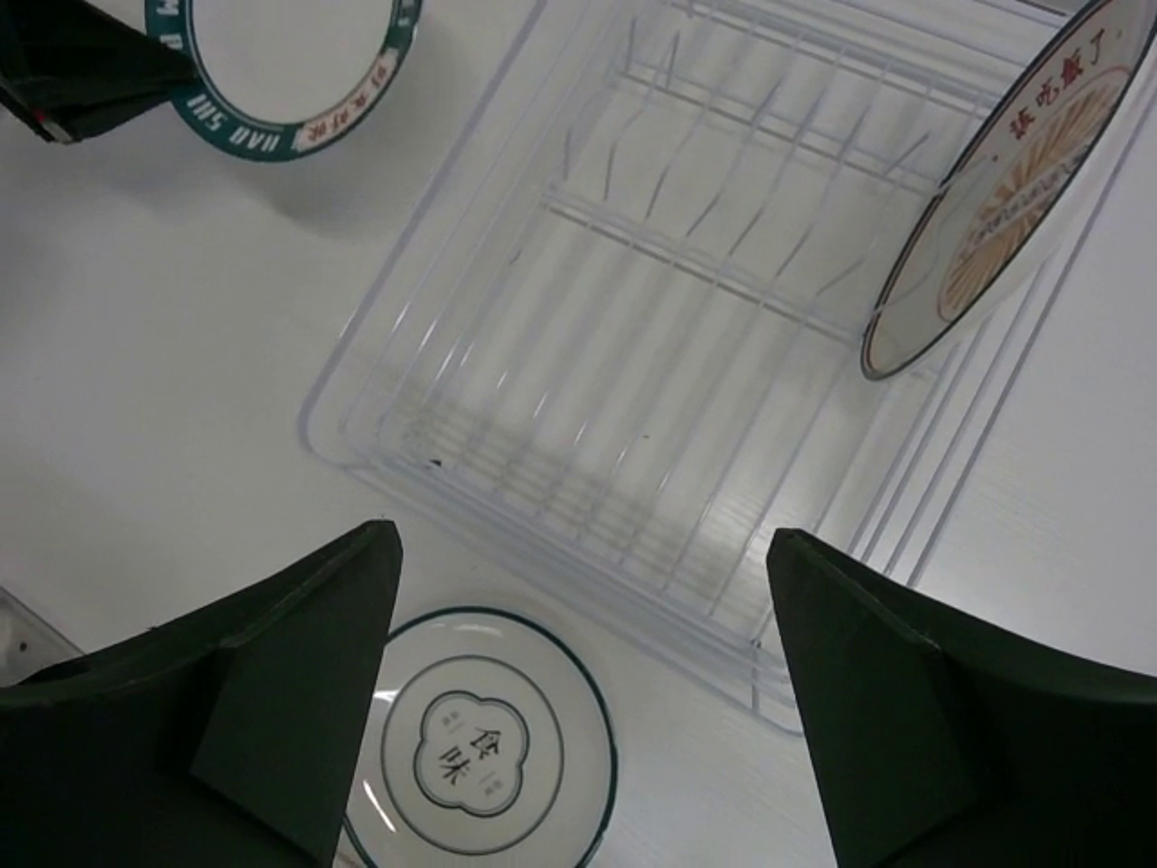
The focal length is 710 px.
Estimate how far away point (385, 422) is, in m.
0.48
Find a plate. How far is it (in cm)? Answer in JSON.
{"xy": [1054, 134], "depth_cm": 32.3}
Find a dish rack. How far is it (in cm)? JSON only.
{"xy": [597, 362], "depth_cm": 46.9}
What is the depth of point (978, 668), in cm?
7.6
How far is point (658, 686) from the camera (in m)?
0.43
